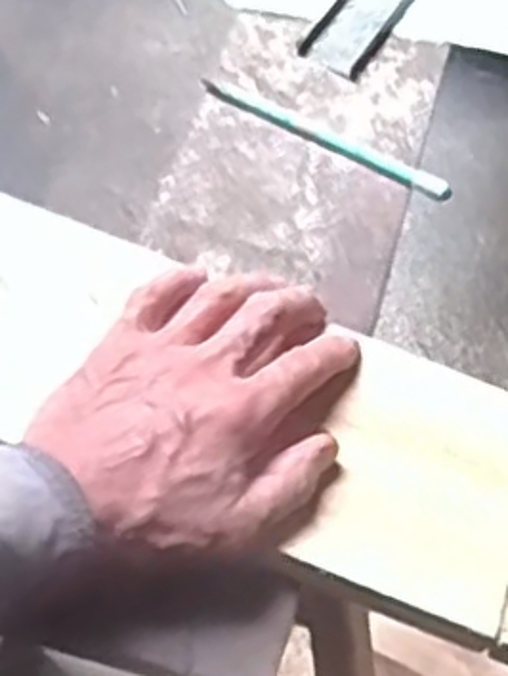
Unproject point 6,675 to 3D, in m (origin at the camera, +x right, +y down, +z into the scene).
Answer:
(-0.203, 0.276, 0.907)

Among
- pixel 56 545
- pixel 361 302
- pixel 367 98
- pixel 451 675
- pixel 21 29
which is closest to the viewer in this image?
pixel 56 545

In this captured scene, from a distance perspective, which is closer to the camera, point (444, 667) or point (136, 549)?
point (136, 549)

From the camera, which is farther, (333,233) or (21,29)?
(21,29)

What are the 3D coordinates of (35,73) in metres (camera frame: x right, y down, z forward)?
(-0.268, -0.324, 1.388)

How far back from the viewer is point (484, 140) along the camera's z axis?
134.6cm

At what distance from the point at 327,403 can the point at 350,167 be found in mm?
179

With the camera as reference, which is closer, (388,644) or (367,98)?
(367,98)

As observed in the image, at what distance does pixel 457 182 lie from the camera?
1.297 m

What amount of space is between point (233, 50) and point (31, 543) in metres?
0.392

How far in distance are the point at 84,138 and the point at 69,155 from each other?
3.1 cm

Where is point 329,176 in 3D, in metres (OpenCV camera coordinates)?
(0.042, -0.090, 0.628)

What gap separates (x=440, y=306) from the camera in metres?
1.196

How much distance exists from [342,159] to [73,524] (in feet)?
0.988

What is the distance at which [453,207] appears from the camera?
1.256m

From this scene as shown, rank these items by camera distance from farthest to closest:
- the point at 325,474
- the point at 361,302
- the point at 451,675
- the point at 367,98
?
the point at 451,675 → the point at 367,98 → the point at 361,302 → the point at 325,474

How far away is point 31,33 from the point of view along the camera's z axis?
4.628ft

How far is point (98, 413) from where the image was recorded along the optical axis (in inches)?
18.21

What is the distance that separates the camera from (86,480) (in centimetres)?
43.7

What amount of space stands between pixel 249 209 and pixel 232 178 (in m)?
0.023

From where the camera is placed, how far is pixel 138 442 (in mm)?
450

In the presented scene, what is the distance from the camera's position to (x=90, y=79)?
1.403 metres

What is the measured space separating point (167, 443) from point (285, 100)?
28.6cm
